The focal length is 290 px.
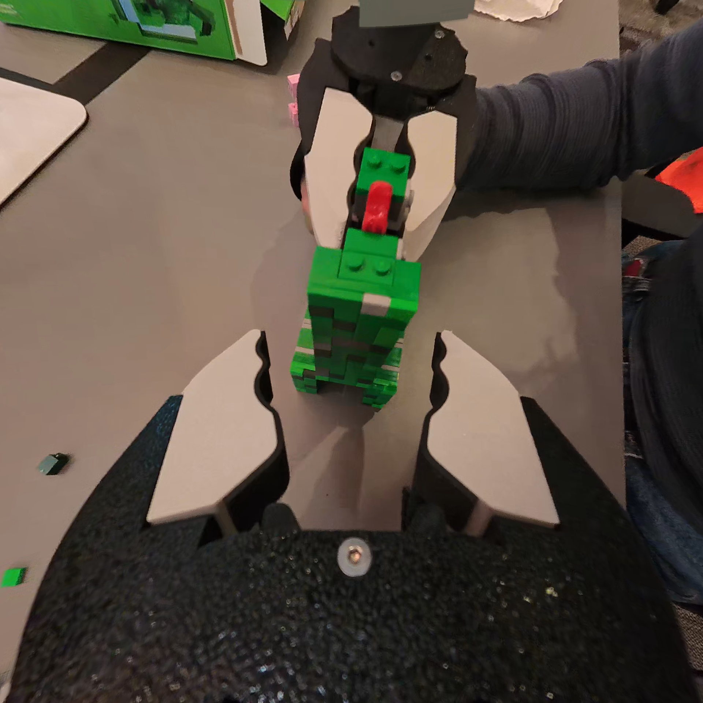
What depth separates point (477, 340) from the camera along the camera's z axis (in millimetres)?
247

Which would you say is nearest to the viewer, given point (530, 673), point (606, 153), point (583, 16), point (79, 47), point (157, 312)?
point (530, 673)

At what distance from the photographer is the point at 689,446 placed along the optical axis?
226mm

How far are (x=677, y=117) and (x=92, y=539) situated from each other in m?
0.422

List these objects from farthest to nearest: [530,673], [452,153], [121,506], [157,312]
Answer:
[157,312] → [452,153] → [121,506] → [530,673]

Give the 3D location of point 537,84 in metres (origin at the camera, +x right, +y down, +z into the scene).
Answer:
(0.156, -0.223, 0.247)

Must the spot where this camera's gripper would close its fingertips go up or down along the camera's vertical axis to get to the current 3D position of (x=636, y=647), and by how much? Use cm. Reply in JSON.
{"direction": "down", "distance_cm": 5.3}

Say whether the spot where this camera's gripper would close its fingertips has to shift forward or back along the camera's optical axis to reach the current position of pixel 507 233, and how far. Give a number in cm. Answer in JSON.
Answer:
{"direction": "forward", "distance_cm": 15.0}

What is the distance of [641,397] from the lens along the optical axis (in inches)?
10.30

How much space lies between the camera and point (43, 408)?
0.646 feet

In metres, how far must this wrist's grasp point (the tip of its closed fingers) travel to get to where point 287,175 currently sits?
0.233

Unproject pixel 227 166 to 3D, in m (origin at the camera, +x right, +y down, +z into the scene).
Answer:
(-0.122, -0.182, 0.291)

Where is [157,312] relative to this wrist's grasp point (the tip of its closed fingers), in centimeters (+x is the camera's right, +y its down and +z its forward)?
(-15.1, -2.1, 8.5)

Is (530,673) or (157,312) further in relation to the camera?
(157,312)

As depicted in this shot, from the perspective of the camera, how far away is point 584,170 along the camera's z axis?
0.283 meters

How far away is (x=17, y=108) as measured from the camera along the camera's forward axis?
286mm

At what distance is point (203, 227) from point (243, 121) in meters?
0.148

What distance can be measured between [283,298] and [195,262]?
0.268 ft

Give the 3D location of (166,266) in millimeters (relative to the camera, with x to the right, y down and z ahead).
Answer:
(-153, -70, 244)

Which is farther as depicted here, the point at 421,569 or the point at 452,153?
the point at 452,153

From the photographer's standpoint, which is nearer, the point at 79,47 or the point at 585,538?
the point at 585,538

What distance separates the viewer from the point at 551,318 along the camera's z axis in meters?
0.262

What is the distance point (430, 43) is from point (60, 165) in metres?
0.330

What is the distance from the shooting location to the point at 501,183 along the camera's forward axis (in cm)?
29.0

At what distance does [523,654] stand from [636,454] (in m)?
0.321

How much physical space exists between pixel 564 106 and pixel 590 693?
1.170 ft

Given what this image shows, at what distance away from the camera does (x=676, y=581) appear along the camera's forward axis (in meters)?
0.276
